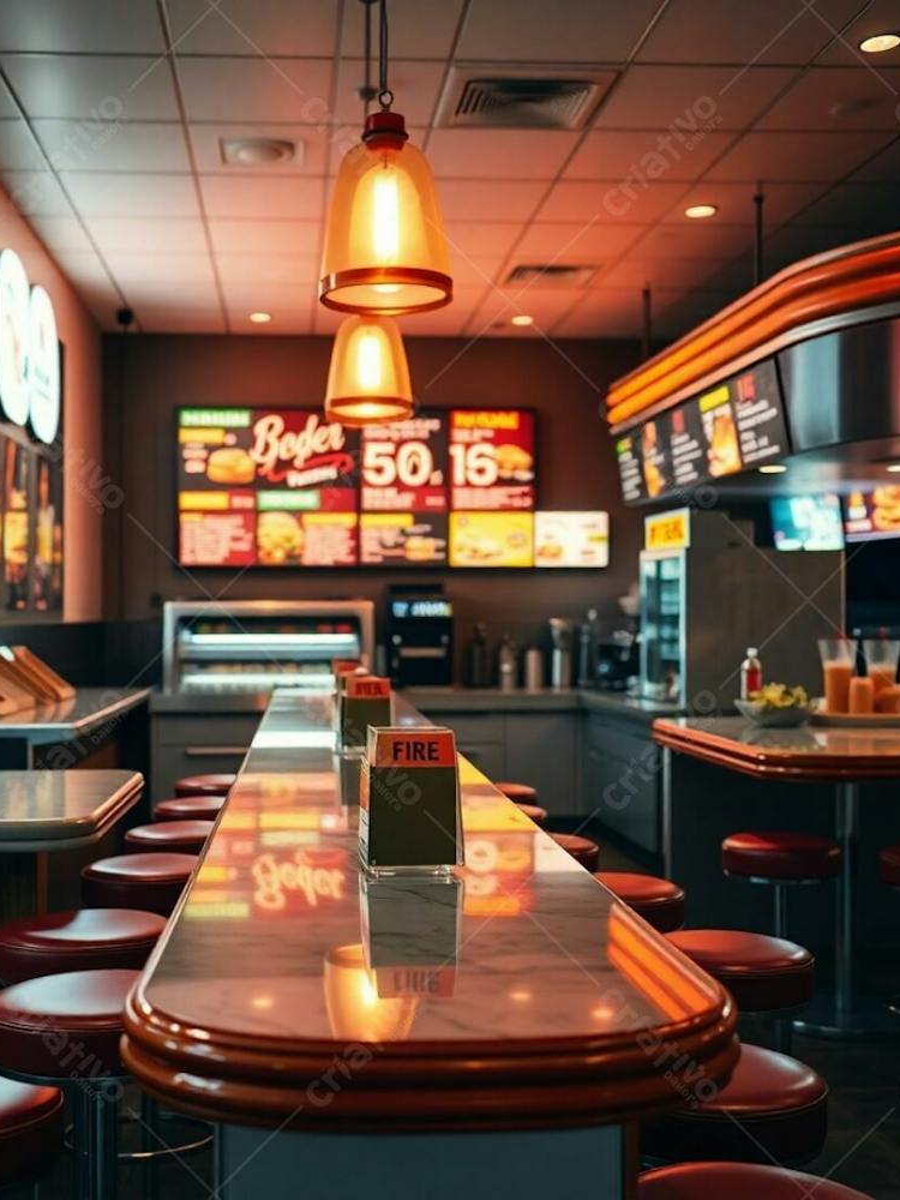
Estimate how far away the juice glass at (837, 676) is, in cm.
515.6
